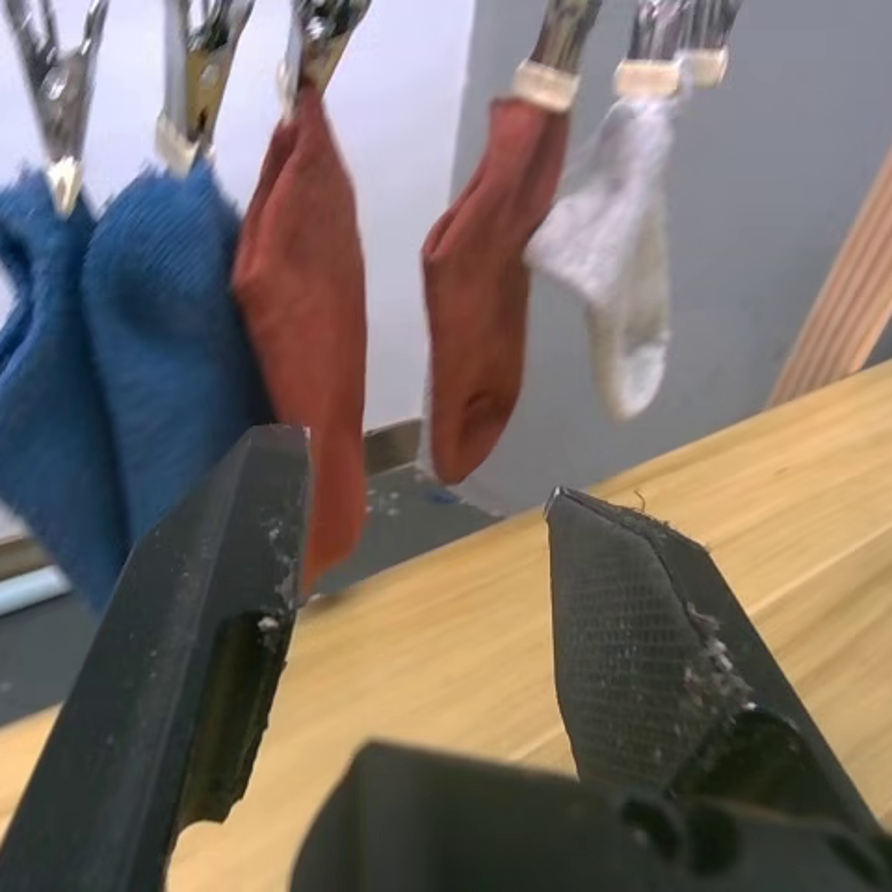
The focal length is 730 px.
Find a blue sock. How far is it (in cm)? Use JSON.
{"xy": [21, 422], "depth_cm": 16.3}
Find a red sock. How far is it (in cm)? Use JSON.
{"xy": [476, 274], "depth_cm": 26.5}
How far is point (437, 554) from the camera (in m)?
0.349
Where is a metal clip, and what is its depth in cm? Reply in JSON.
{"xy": [199, 38], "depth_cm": 17.9}
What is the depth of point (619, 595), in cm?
8.1
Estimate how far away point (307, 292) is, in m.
0.200
